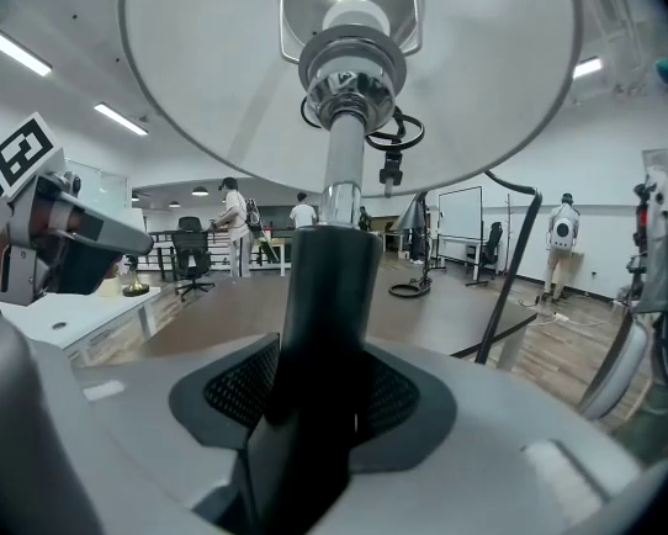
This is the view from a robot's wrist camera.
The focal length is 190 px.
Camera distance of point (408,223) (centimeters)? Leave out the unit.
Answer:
72.3
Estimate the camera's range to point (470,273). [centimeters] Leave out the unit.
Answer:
349.7
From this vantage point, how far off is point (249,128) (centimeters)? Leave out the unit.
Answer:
11.3
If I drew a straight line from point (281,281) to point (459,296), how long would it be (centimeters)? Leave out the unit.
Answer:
80.8
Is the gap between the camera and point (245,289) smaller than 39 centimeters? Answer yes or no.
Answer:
no
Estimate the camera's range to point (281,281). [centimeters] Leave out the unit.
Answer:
90.9
